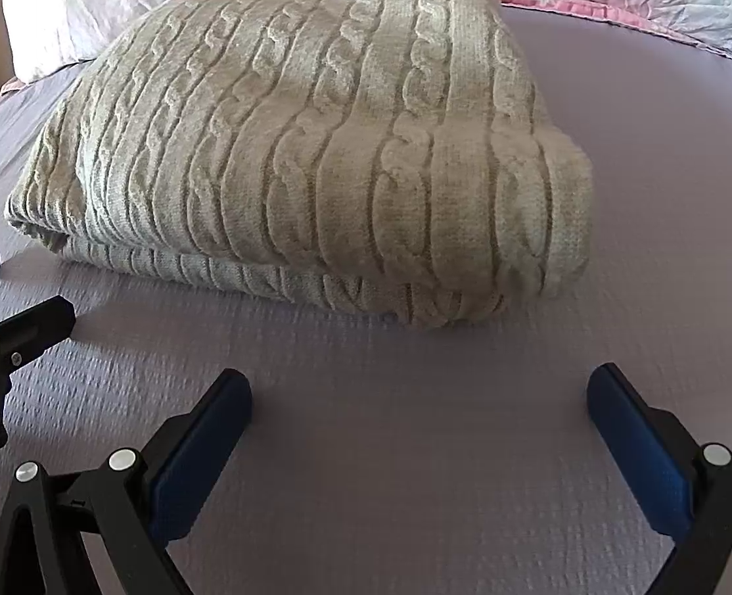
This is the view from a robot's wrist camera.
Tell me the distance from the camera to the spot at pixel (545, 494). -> 11.1 cm
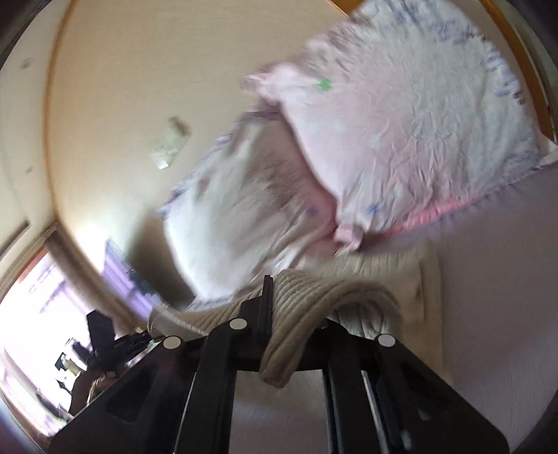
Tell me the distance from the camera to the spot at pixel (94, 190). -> 83.3 cm
